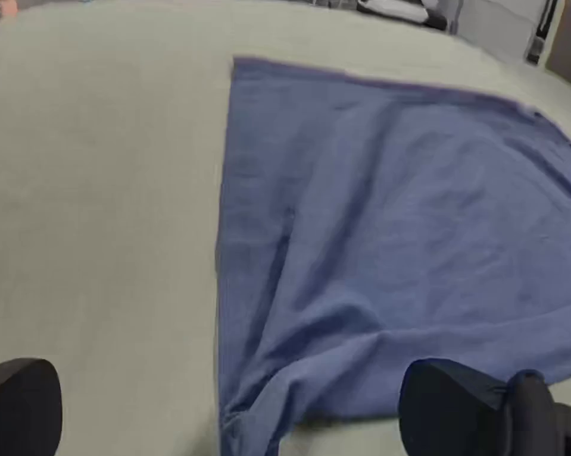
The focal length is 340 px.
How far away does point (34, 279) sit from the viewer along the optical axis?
182mm

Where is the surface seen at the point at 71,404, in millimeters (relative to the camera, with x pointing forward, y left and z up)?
(140, 109, -97)

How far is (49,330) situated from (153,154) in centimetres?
18.2

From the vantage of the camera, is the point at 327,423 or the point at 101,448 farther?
the point at 327,423

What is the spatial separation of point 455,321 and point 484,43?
3406 mm

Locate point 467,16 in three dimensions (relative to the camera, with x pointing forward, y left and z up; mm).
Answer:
(2630, -1879, 2002)

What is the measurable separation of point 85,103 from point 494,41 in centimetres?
336.6

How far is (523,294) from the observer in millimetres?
243

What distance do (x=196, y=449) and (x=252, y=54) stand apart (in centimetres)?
52.5

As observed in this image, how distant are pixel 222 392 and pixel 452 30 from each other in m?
3.863

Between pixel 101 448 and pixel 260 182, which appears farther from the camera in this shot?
pixel 260 182

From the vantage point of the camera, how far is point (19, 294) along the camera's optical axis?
0.172m

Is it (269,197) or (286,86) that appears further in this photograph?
(286,86)

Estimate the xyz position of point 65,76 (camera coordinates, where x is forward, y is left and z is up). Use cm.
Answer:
(39.0, 31.8, 22.3)

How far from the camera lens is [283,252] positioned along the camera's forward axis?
0.772 ft

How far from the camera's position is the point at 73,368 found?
15.3cm

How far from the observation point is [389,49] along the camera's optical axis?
0.653m

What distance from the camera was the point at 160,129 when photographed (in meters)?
0.316

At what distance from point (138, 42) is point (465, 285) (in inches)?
23.96

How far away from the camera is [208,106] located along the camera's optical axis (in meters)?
0.358

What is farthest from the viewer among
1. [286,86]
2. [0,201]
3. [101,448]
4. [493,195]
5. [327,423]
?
[286,86]

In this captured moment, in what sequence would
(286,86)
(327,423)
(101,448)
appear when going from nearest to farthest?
1. (101,448)
2. (327,423)
3. (286,86)

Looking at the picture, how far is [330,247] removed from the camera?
9.47 inches
